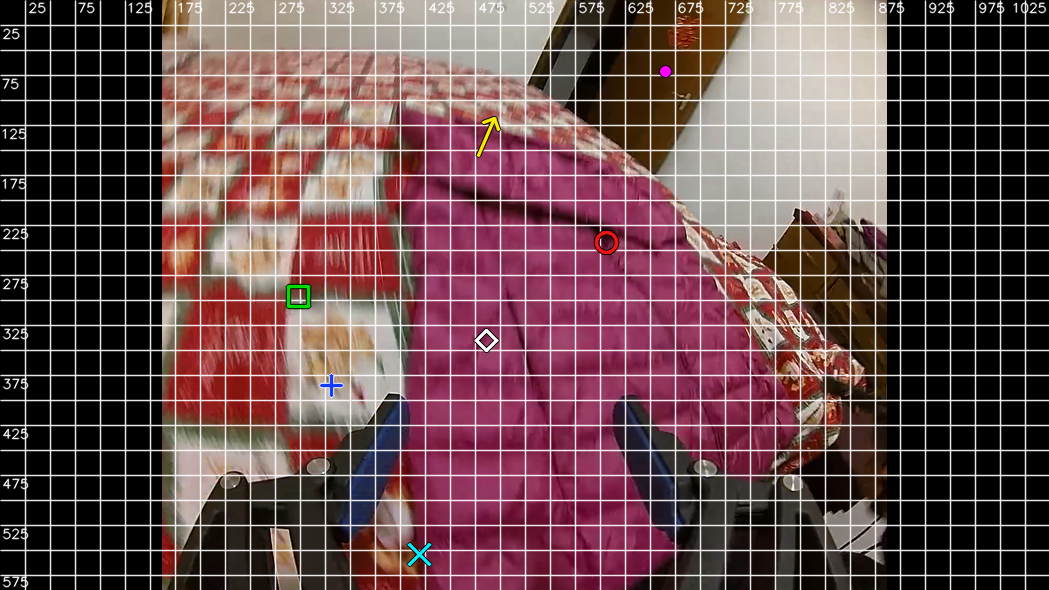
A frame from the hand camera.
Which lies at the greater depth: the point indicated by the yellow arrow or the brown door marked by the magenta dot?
The brown door marked by the magenta dot.
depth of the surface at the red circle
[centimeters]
37.1 cm.
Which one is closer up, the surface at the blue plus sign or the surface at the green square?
The surface at the blue plus sign.
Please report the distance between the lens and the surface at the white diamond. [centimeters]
20.7 cm.
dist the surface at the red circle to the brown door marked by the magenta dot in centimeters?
253.3 cm.
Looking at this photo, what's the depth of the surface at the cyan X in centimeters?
11.2 cm.
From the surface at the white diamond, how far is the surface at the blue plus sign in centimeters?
9.8 cm.
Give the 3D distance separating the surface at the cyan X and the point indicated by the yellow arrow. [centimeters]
71.9 cm.
